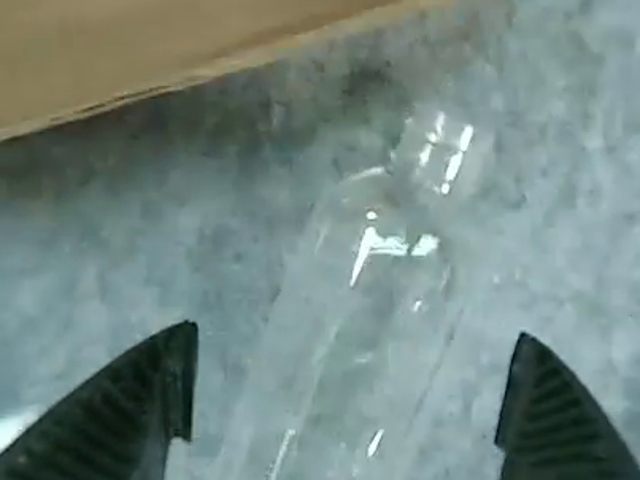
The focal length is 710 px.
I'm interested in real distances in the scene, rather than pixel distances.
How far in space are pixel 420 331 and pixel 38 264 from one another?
3.94 inches

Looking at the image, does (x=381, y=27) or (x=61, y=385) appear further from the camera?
(x=61, y=385)

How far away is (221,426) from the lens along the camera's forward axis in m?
0.193

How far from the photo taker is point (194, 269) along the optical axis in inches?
7.16

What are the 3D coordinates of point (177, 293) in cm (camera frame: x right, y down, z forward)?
(-3.7, 1.4, 18.4)

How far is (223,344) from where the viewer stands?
18.7 centimetres

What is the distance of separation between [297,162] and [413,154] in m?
0.028

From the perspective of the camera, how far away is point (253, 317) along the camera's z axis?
0.184 m

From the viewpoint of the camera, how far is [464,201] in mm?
174

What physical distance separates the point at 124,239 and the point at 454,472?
10.5 cm

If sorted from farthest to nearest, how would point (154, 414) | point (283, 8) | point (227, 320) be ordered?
point (227, 320) > point (283, 8) > point (154, 414)

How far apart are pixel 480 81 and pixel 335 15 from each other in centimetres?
3.7

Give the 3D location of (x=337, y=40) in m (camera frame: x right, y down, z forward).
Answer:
(0.004, -0.046, 0.166)

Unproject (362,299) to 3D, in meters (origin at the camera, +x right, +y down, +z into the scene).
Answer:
(0.011, 0.015, 0.182)

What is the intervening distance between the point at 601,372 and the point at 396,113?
8.1 cm

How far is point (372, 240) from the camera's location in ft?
0.582

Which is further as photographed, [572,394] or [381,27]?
[381,27]

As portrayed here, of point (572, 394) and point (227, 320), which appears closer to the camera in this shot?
point (572, 394)

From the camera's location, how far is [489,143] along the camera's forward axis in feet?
0.558

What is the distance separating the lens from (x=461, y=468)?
192mm

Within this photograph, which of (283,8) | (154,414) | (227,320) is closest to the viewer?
(154,414)

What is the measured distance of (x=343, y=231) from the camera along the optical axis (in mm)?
177

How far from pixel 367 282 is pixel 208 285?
40mm
